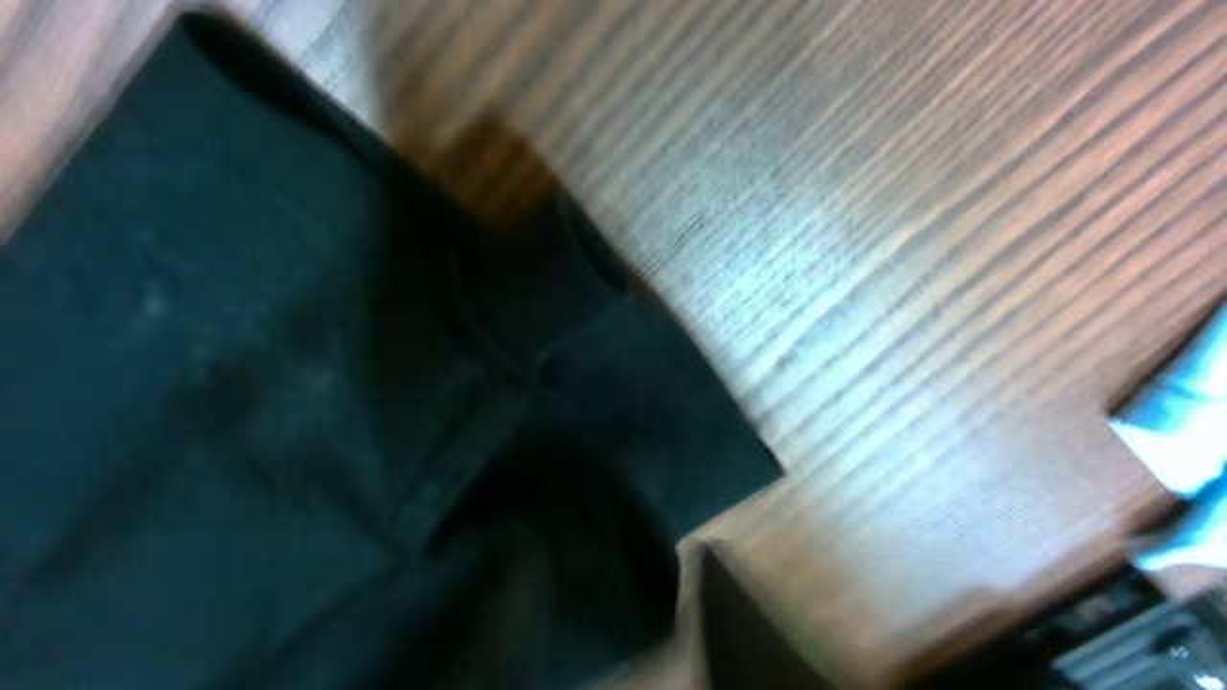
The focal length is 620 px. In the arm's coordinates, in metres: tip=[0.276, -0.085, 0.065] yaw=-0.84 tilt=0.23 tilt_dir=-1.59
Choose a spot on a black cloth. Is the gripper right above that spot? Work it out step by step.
Black cloth: at (372, 441)
Spot straight below the gripper: (564, 339)
Error right in the image ≈ -0.050 m
Error up in the image ≈ -0.028 m
Image right, in the arm's axes = (cos(yaw), sin(yaw)) = (cos(-0.84), sin(-0.84)) = (0.667, -0.745)
Image up, in the arm's axes = (-sin(yaw), cos(yaw)) = (0.745, 0.667)
Move = error right × image right + error up × image up = -0.050 × (0.667, -0.745) + (-0.028) × (0.745, 0.667) = (-0.054, 0.019) m
New position = tip + move = (0.276, -0.085) + (-0.054, 0.019) = (0.222, -0.066) m
Distance to move = √((-0.054)² + 0.019²) = 0.057 m
Lined up (within 0.02 m)? 0.057 ≥ 0.02, so no
